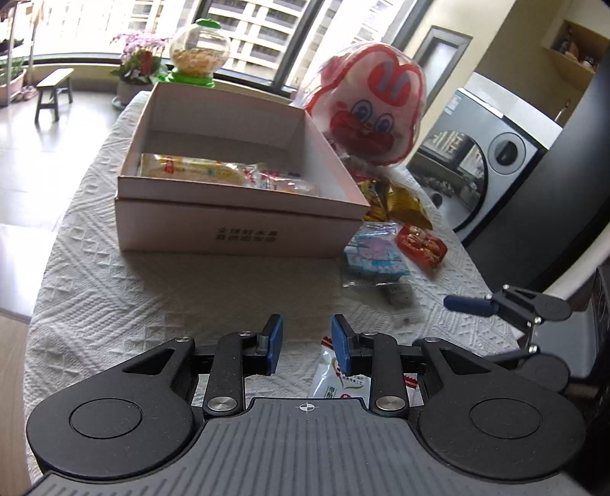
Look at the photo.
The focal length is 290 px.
Q1. Tell me the distance between the surface at (415, 292) and the surface at (480, 95).
A1. 128 cm

Q2. Who's closer to the camera, the surface at (297, 242) or the surface at (480, 95)?
A2. the surface at (297, 242)

Q3. Please estimate how far the surface at (471, 49) lies from the surface at (296, 33).
A3. 109 cm

Q4. What is the distance between the camera and the surface at (397, 316)?
A4. 26 cm

